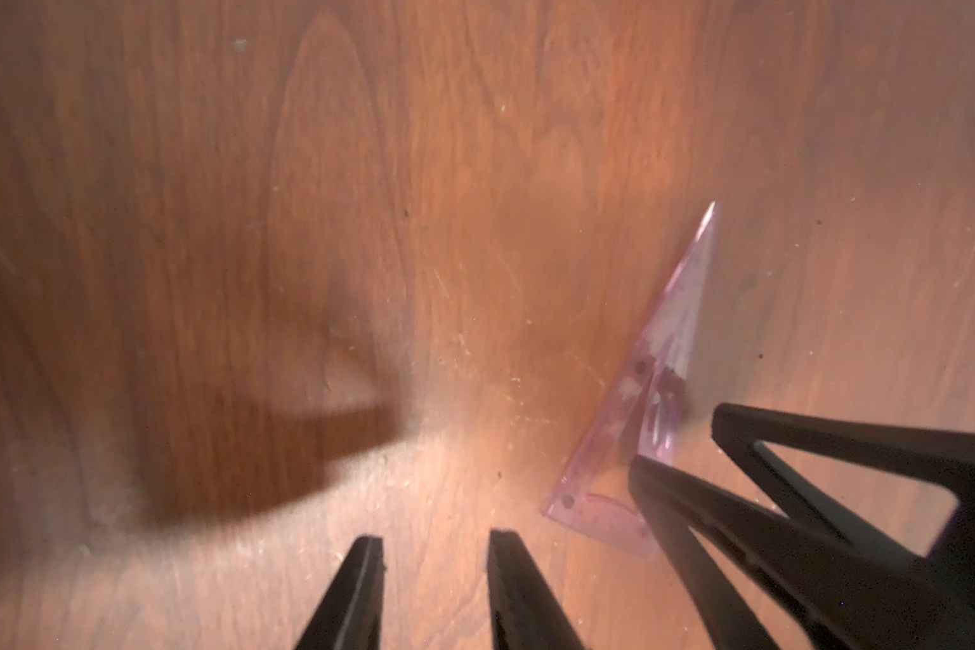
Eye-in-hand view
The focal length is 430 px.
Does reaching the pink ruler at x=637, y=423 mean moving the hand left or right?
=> right
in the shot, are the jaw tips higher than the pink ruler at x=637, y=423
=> no
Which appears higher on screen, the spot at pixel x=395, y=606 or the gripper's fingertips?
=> the gripper's fingertips
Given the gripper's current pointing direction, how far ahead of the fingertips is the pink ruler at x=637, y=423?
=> 2.2 inches
